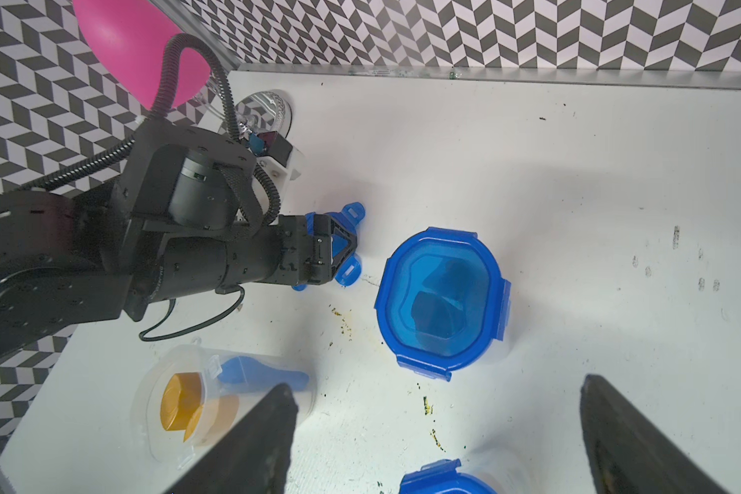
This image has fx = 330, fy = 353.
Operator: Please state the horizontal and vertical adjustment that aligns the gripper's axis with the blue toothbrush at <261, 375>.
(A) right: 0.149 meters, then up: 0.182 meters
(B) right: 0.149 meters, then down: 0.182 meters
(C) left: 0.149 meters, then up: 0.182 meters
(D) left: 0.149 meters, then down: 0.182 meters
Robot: D
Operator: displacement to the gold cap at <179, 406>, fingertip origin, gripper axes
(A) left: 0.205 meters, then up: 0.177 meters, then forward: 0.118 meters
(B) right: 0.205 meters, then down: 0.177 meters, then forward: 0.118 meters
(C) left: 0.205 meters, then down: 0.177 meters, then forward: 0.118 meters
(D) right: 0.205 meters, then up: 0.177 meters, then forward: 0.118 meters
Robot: C
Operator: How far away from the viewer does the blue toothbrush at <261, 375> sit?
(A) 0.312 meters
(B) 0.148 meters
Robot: A
